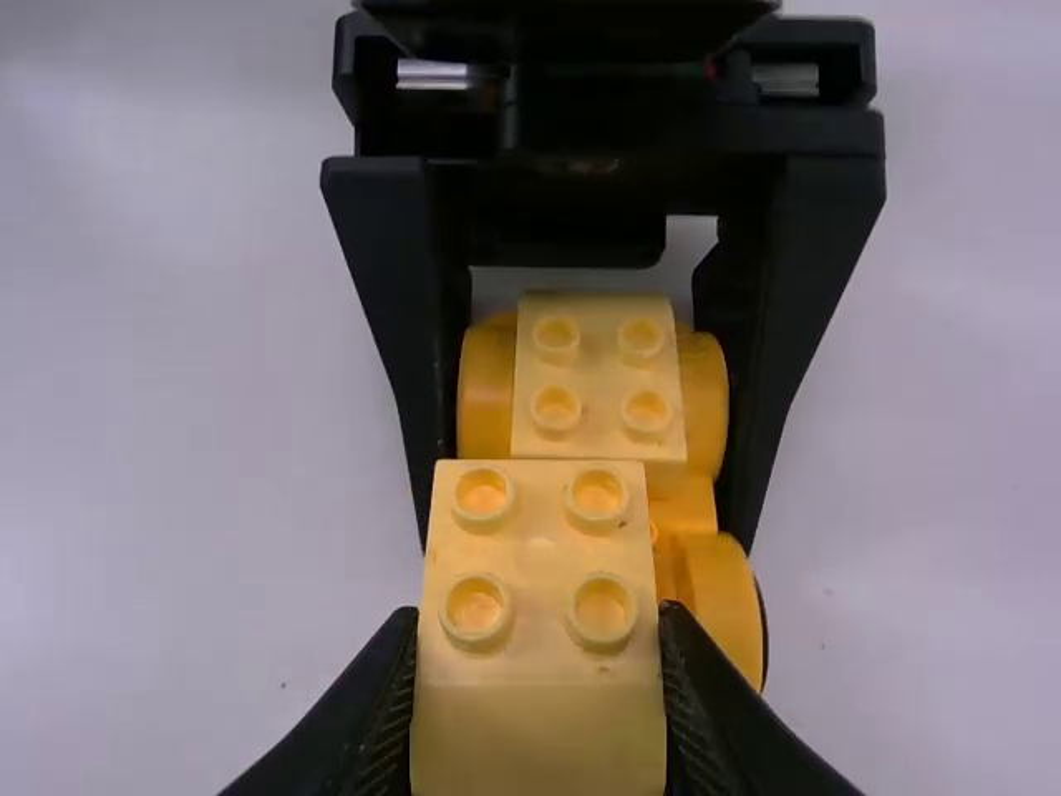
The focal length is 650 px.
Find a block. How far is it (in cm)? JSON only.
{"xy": [539, 689], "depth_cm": 8.2}
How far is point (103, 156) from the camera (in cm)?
21.7
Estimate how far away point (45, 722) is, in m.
0.13
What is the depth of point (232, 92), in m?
0.24
